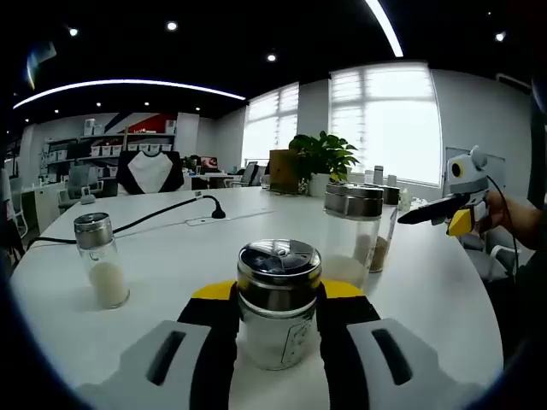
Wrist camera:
true distance the surface at (414, 191) to the surface at (283, 341)	8 feet
the surface at (195, 139) observed depth	14 feet
the surface at (241, 103) depth estimate	13 feet
